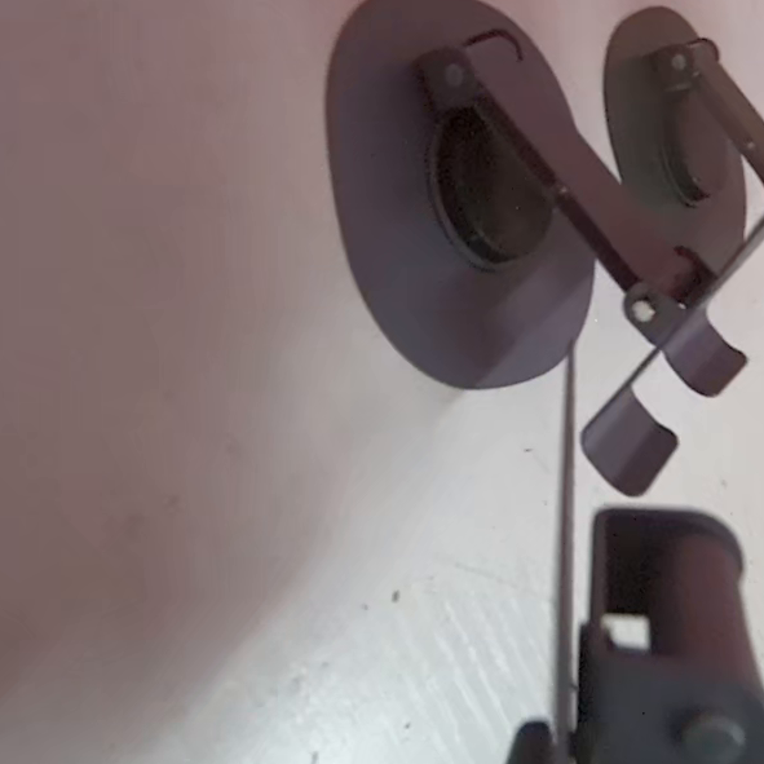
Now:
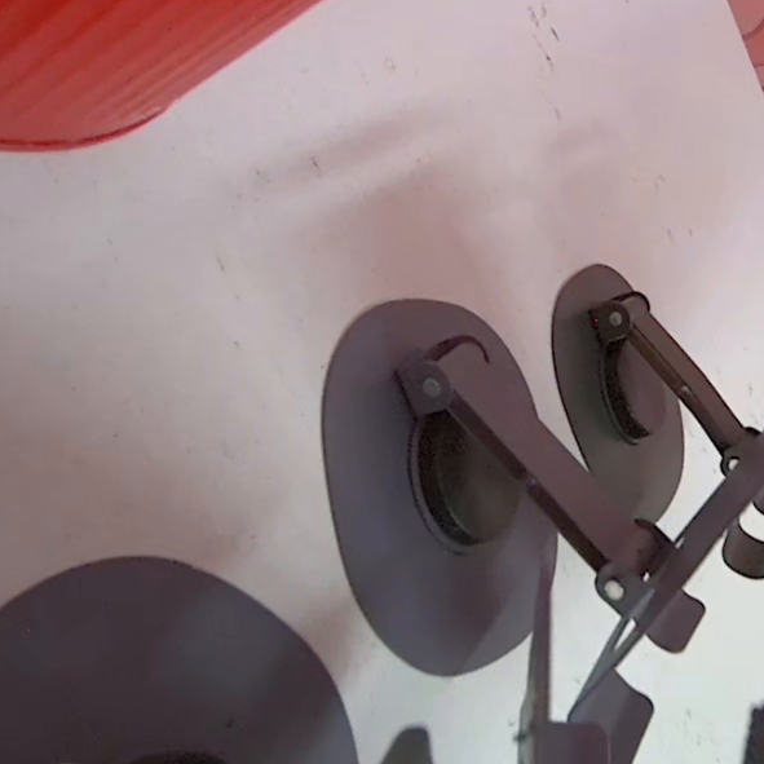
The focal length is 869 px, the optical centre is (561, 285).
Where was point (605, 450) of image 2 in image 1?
[657, 207]
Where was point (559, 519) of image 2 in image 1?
[590, 234]
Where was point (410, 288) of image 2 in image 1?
out of view
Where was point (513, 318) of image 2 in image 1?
[560, 40]
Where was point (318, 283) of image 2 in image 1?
out of view
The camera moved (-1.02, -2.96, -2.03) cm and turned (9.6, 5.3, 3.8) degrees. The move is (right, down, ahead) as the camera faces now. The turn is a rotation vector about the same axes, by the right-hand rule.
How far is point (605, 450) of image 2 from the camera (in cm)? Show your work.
In image 1: (657, 207)
Lens distortion: small, but non-square pixels can throw off triangulation
Depth by eye ≈ 27.7 cm
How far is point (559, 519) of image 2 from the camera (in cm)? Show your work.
In image 1: (590, 234)
Lens distortion: small, but non-square pixels can throw off triangulation
Depth by eye ≈ 19.4 cm
